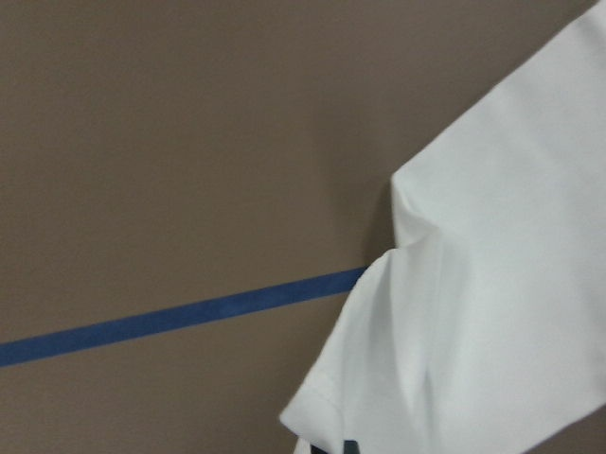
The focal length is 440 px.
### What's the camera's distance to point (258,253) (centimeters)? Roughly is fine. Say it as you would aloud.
twenty-three centimetres

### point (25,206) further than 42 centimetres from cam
no

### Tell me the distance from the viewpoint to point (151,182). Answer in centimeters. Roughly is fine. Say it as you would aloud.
twenty-two centimetres

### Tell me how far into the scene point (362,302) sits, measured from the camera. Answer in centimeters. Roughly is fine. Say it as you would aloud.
twenty-two centimetres

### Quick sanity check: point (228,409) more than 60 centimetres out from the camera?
no

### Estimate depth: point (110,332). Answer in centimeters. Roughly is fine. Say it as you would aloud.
twenty-two centimetres

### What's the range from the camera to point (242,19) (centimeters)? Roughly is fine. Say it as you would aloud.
twenty-three centimetres

